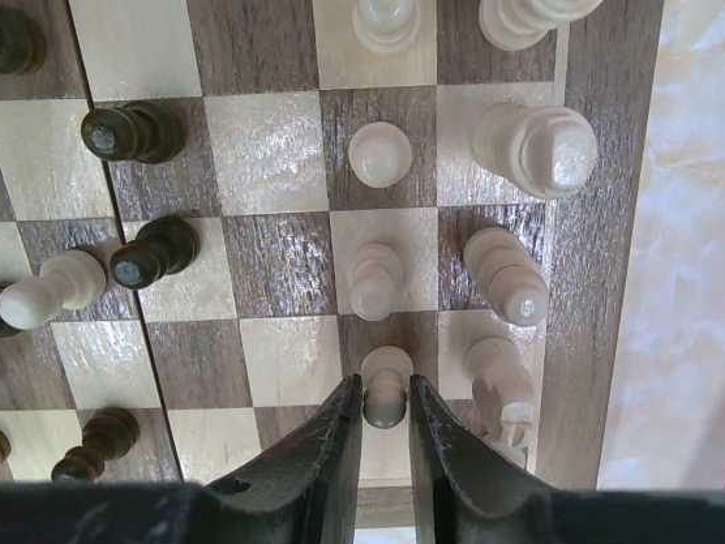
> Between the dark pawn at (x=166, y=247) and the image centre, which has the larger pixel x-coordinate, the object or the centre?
the centre
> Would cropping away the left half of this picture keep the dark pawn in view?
no
